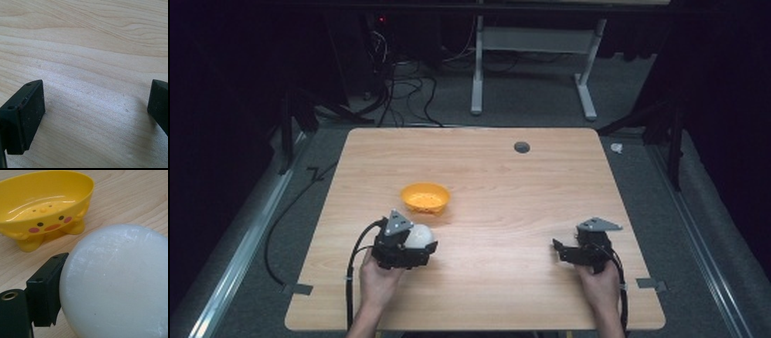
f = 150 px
- Is the yellow soap dish at (33, 203) farther from the camera than the surface at (158, 192)? Yes or no?
= No
- How far does the surface at (141, 278) lie from the point of view of this shot, in centimeters? Just the number.
= 6.6
- Please tell me the depth of the surface at (150, 209) as seen from the camera. [centimeters] Just the number.
= 22.7
- How far is the surface at (148, 188) from me, looking through this camera, in centimeters? Just the number.
= 25.6
- Compare the depth of the surface at (82, 208) and the surface at (58, 253); which is closer to the camera?
= surface at (82, 208)
- Camera distance of the surface at (1, 291), in centimeters? Just the number.
= 17.1
